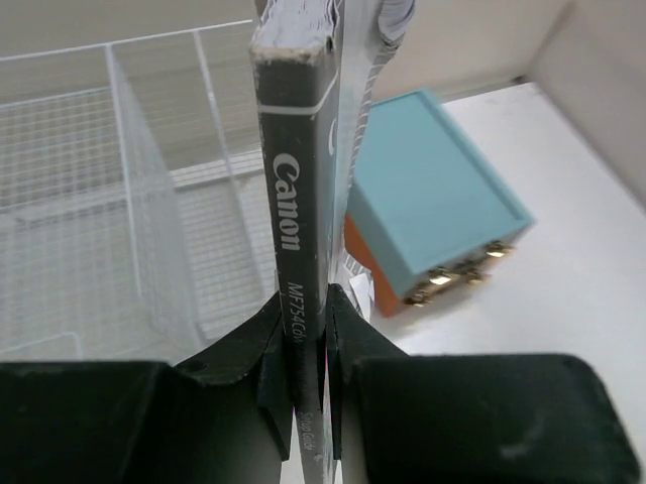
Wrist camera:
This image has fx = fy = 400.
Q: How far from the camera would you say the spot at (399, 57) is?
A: I'd say 25.0 inches.
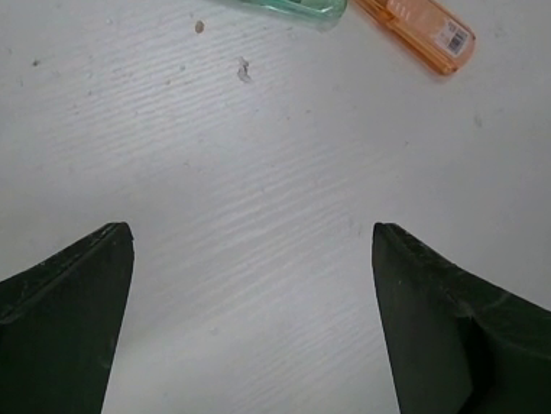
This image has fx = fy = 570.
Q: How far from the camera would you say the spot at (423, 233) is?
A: I'd say 10.4 inches.
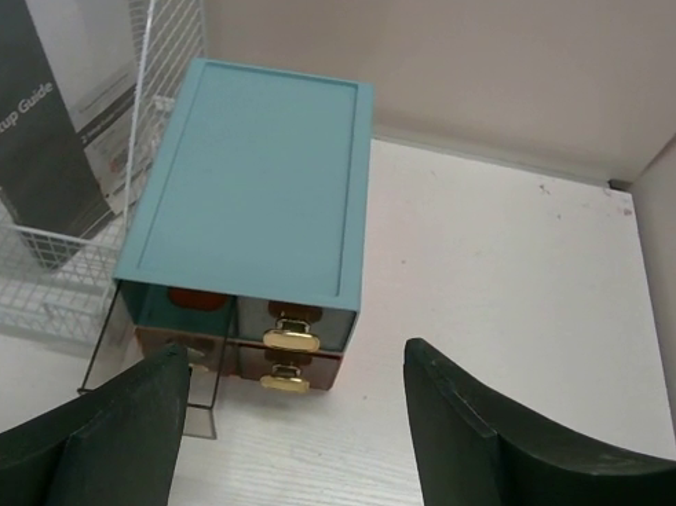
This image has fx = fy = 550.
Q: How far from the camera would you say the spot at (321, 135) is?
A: I'd say 17.4 inches.
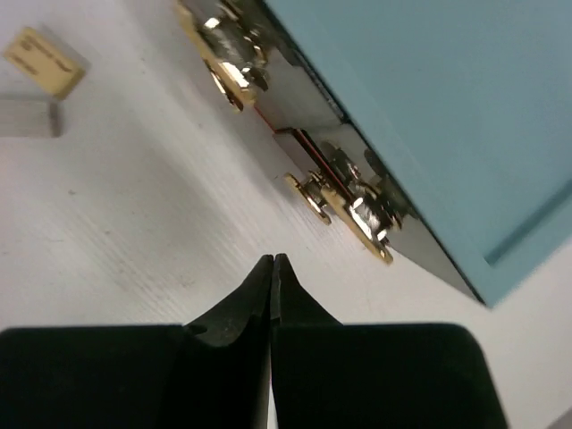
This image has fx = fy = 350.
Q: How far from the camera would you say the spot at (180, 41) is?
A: I'd say 8.5 inches.
